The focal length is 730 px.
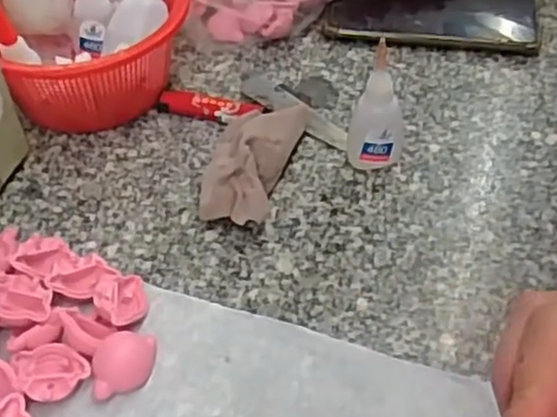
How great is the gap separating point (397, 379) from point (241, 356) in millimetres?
80

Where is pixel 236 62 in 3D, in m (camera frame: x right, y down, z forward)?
(-0.032, -0.110, 0.546)

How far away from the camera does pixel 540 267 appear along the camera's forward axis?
41.2 centimetres

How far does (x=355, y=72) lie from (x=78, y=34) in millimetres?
202

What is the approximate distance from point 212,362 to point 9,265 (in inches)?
4.84

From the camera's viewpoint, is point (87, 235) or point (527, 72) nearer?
point (87, 235)

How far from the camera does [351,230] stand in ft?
1.421

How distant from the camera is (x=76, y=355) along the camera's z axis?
1.191ft

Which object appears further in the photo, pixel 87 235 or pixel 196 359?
pixel 87 235

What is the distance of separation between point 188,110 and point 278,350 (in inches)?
7.80

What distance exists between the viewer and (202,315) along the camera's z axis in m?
0.393

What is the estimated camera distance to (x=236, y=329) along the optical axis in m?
0.387

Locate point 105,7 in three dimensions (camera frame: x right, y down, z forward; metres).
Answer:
(-0.122, -0.142, 0.511)

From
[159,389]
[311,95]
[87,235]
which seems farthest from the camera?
[311,95]

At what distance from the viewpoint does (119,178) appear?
0.467 m

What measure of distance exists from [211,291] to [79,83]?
0.506ft

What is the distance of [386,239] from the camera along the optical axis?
0.428 metres

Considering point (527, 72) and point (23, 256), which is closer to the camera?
point (23, 256)

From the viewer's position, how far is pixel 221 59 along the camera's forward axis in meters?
0.550

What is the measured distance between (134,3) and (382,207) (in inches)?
8.60

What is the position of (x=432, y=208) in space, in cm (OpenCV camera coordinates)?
(9.4, 0.0, 44.4)

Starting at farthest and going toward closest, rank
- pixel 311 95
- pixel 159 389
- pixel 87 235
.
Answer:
pixel 311 95 > pixel 87 235 > pixel 159 389

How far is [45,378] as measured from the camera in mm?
356
